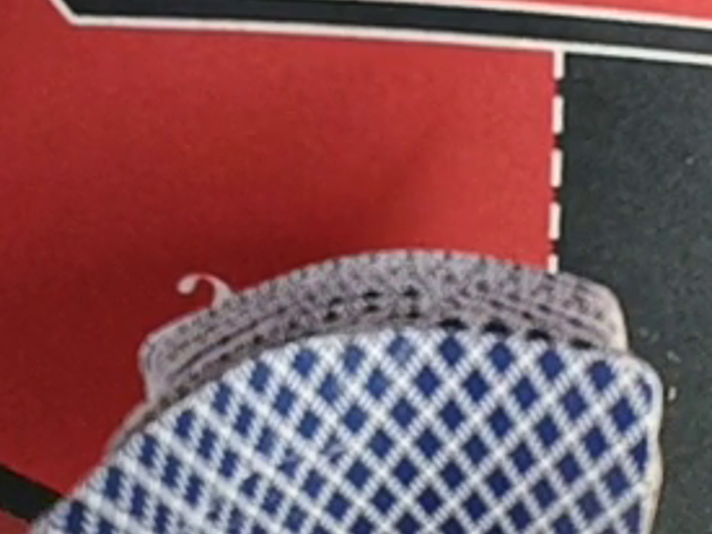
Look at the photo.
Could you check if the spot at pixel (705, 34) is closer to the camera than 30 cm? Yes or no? yes
